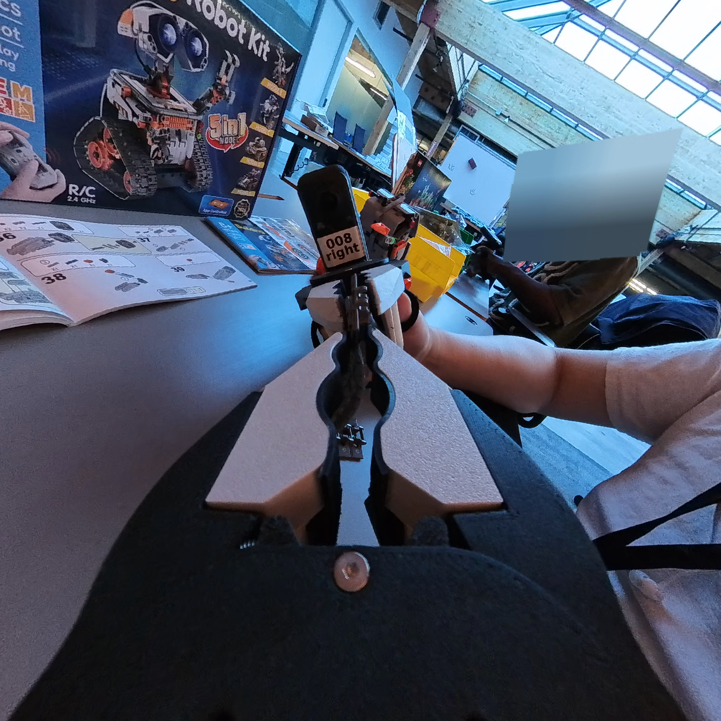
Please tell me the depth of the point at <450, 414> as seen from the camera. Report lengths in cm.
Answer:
8.6 centimeters
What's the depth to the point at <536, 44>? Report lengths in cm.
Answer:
460.3 centimeters
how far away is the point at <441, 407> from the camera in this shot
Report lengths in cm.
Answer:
8.9 centimeters
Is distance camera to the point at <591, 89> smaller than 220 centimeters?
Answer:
No
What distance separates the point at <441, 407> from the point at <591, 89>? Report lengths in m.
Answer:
6.965 meters
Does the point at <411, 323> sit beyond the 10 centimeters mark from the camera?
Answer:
Yes
